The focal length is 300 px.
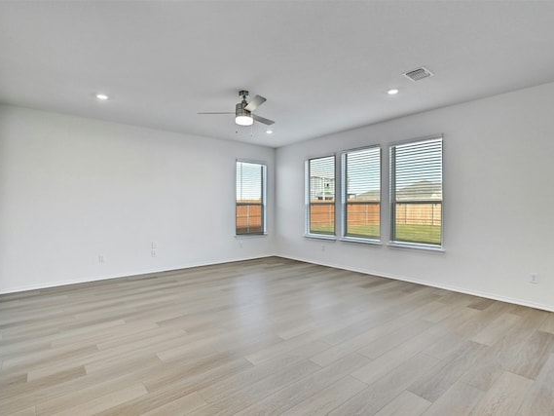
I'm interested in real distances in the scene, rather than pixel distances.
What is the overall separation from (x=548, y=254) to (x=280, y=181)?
16.5 ft

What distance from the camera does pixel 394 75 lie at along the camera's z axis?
3391mm

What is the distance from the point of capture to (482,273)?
4.19 meters

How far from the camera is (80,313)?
353 cm

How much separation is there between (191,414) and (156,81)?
332 centimetres

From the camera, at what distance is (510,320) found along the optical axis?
334 cm

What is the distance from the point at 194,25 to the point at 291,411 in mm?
2886

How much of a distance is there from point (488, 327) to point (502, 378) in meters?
1.04

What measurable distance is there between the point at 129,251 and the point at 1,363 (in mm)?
3092

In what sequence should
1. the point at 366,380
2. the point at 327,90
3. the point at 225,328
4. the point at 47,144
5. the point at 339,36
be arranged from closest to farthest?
1. the point at 366,380
2. the point at 339,36
3. the point at 225,328
4. the point at 327,90
5. the point at 47,144

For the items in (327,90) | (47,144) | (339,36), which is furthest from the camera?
(47,144)

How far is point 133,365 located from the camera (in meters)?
2.36

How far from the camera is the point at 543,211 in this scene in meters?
3.69

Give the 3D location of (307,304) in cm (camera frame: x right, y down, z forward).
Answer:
(38, 123, 386)

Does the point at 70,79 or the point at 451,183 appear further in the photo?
the point at 451,183

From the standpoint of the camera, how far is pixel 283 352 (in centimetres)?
260

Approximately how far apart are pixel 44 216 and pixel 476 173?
6383 millimetres

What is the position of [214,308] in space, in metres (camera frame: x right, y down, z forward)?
(-0.76, 1.23, 3.70)

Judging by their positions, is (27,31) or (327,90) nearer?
(27,31)

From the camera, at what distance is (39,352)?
2.58 m

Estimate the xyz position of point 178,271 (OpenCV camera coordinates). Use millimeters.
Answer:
(-1867, 1201, 5736)

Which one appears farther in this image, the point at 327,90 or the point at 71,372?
the point at 327,90

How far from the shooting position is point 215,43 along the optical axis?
270cm
